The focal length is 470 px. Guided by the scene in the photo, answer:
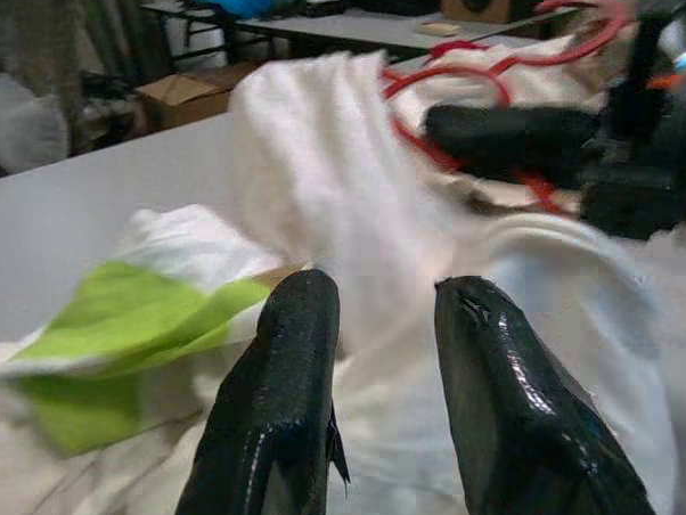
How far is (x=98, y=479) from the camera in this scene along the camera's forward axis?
22.7 cm

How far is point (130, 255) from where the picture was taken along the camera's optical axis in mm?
235

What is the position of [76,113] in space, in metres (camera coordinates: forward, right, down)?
(1.168, -0.680, -0.369)

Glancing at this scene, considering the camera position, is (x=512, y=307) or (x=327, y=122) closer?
(x=512, y=307)

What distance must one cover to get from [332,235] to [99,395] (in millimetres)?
138

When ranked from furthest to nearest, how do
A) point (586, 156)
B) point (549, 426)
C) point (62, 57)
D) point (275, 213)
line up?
point (62, 57), point (275, 213), point (586, 156), point (549, 426)

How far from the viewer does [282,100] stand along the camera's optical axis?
1.019 feet

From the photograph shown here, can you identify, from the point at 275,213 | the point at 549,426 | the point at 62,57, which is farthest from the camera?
the point at 62,57

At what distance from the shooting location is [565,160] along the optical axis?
0.606 ft

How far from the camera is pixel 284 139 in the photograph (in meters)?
0.278

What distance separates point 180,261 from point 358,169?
10.1cm

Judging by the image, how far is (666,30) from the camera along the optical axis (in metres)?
0.172

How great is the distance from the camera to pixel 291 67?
329 millimetres

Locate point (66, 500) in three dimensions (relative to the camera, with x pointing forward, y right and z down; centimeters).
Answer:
(21.8, -13.2, 11.6)

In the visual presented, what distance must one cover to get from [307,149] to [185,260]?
0.093m

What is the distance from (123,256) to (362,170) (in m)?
0.131

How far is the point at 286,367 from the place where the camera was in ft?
0.214

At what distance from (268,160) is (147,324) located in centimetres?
12.4

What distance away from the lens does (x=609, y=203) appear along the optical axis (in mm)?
167

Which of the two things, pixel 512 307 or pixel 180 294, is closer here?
pixel 512 307

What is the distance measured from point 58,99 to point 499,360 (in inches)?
53.13

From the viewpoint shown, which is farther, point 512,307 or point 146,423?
point 146,423

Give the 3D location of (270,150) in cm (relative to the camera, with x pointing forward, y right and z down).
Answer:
(28.1, -4.4, -6.5)
